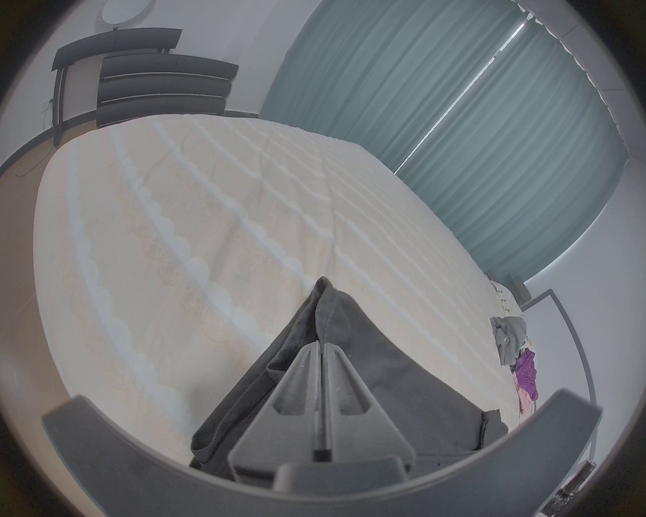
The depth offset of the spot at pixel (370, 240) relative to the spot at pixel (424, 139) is -85.6 cm.
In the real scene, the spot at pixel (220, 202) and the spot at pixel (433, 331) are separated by 36.3 cm, point to point.
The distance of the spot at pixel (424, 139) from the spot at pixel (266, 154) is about 151.6 cm.
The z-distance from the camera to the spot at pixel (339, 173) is 43.9 cm.
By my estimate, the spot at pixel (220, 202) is 17.7 cm from the camera.
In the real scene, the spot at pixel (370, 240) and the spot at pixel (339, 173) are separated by 23.9 cm, point to point.
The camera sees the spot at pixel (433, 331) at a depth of 25.0 cm.
